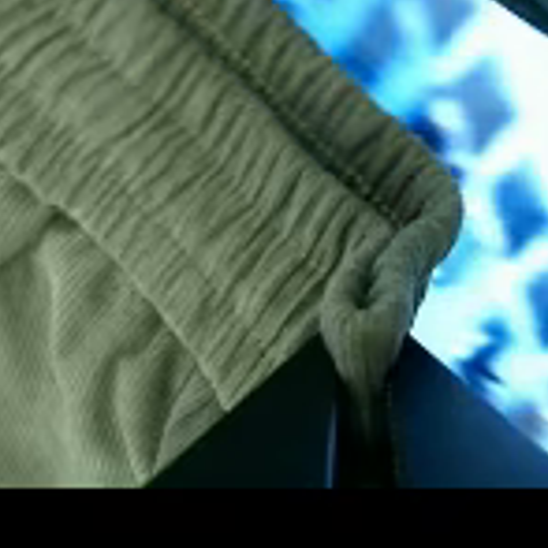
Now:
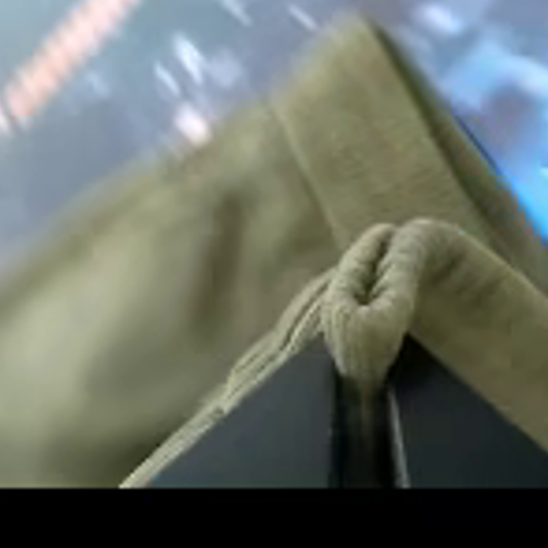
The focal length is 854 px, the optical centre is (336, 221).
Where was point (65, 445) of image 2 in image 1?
out of view
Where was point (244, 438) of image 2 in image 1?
on the gripper
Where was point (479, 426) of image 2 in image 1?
on the gripper
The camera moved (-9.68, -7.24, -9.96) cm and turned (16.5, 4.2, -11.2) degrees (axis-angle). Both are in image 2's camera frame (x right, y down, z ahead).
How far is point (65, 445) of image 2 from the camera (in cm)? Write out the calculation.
In image 1: out of view, so can't triangulate
Estimated depth ≈ 37.5 cm
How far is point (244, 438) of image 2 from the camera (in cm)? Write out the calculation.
In image 1: it moves with the camera, so can't triangulate
Estimated depth ≈ 13.3 cm
